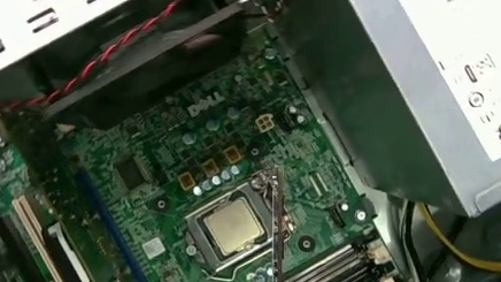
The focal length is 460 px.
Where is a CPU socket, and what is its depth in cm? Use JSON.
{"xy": [231, 227], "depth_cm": 31.6}
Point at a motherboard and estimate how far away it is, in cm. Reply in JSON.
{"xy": [131, 227], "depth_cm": 31.9}
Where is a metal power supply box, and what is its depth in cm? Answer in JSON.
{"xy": [453, 70], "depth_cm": 18.5}
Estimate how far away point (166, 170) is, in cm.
32.1
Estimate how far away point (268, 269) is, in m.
0.320
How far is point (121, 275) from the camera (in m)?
0.283
